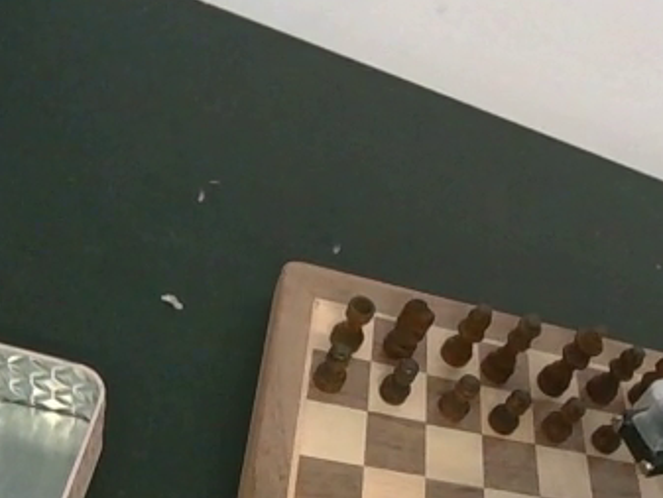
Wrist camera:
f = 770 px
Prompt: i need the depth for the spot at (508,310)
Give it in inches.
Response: approximately 18.9 in

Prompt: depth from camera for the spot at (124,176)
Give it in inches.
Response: approximately 18.6 in

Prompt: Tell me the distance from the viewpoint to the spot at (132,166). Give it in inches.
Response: approximately 18.8 in

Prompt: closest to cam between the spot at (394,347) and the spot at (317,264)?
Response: the spot at (394,347)

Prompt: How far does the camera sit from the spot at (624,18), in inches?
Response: approximately 22.2 in

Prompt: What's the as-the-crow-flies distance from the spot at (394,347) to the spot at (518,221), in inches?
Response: approximately 7.4 in

